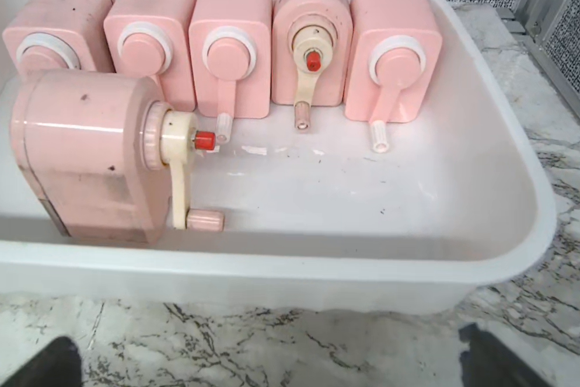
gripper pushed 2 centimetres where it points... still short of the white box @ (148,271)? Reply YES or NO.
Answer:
YES
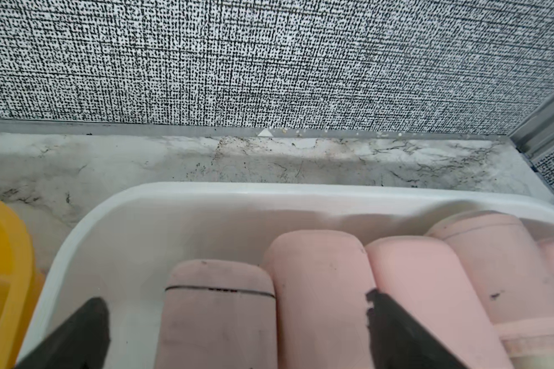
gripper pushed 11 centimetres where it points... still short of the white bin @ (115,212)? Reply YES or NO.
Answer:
NO
